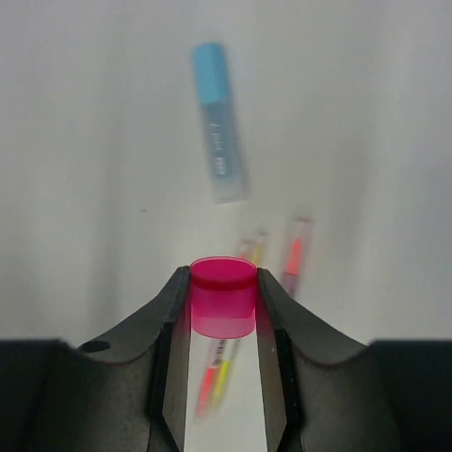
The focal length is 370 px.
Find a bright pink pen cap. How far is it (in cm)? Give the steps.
Position in the image: (223, 299)
Edge pixels: (223, 257), (223, 339)
Apparent size = 339 − 257 = 82 px
Actual size ≈ 3.2 cm
Depth = focal length × actual size ÷ apparent size = 370 × 3.2 ÷ 82 = 14.4 cm
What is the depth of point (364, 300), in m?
0.26
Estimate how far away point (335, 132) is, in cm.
26.3
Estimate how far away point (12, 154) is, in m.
0.35
